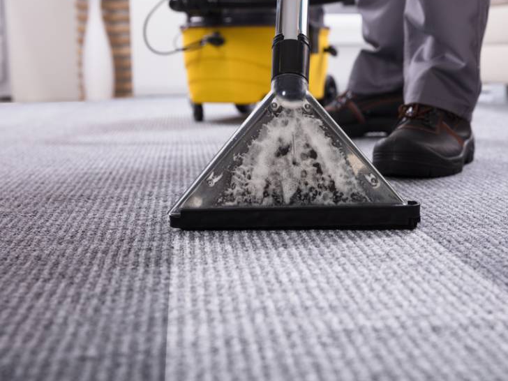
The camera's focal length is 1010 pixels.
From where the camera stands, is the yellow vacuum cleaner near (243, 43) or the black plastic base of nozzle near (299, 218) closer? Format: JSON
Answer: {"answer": "black plastic base of nozzle"}
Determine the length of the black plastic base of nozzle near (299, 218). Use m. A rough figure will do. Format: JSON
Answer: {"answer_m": 0.3}
